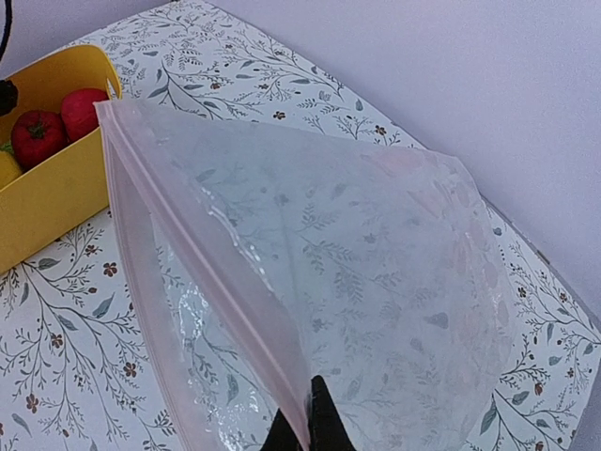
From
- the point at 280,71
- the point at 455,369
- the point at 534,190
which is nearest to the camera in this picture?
the point at 455,369

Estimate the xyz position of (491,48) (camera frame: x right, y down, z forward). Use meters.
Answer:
(0.230, -0.211, 0.300)

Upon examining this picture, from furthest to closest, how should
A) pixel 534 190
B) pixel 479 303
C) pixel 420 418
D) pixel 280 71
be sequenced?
pixel 280 71 → pixel 534 190 → pixel 479 303 → pixel 420 418

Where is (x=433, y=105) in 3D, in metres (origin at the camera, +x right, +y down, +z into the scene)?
(0.189, -0.168, 0.412)

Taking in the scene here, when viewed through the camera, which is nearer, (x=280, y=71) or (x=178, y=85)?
(x=178, y=85)

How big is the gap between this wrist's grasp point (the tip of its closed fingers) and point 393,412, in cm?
22.3

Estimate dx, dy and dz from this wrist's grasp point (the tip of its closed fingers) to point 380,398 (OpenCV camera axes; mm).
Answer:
(72, 112, 169)

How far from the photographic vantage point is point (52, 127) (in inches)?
11.43

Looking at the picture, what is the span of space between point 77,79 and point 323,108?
0.353 metres

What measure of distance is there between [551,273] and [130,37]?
84.6 cm

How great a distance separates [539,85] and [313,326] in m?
0.374

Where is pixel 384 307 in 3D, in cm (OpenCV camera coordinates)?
(8.3, 8.5, 30.8)

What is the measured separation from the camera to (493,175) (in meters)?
0.400

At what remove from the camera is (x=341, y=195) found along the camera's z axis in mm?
366

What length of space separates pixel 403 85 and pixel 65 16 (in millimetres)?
723

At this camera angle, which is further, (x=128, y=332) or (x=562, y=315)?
(x=562, y=315)

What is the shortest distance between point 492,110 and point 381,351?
0.327 m

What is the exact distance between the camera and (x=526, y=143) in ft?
1.102

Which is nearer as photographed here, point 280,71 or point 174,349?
point 174,349

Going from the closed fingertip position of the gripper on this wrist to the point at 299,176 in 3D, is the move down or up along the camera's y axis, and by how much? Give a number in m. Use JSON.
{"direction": "up", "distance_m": 0.107}

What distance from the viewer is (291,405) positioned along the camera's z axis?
0.073 metres

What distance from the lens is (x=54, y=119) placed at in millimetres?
295

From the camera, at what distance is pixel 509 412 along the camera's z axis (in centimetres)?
26.1

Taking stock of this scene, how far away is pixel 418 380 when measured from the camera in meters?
0.275

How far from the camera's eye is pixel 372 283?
31.9 cm

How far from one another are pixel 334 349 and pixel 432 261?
0.151 meters

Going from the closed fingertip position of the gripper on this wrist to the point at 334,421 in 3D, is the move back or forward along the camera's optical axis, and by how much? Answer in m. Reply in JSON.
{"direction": "back", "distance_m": 0.027}
